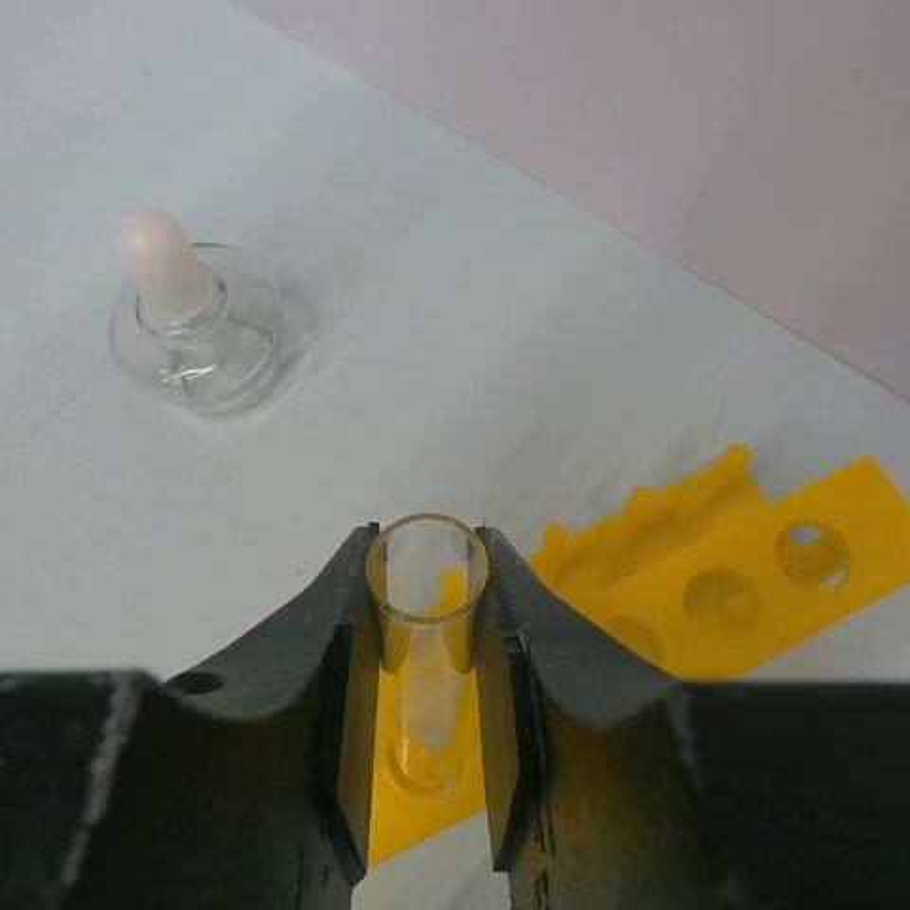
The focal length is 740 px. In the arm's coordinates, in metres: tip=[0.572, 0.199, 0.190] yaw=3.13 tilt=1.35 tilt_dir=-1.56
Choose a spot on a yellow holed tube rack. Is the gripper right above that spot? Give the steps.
Yellow holed tube rack: at (728, 588)
Going straight down, the gripper lands at: (427, 543)
Offset right in the picture ≈ 0.085 m
Offset up in the picture ≈ 0.014 m, after correcting for the viewing angle (in raw pixels, the point is below the landing spot)
Picture right, in the arm's axes = (cos(yaw), sin(yaw)) = (cos(3.13), sin(3.13)) = (-1.000, 0.012)
Picture up, in the arm's axes = (-sin(yaw), cos(yaw)) = (-0.012, -1.000)
Move = offset right × picture right + offset up × picture up = 0.085 × (-1.000, 0.012) + 0.014 × (-0.012, -1.000) = (-0.085, -0.013) m
New position = tip + move = (0.572, 0.199) + (-0.085, -0.013) = (0.487, 0.186) m
Distance to move = √((-0.085)² + (-0.013)²) = 0.086 m
Lined up (within 0.02 m)? 0.086 ≥ 0.02, so no
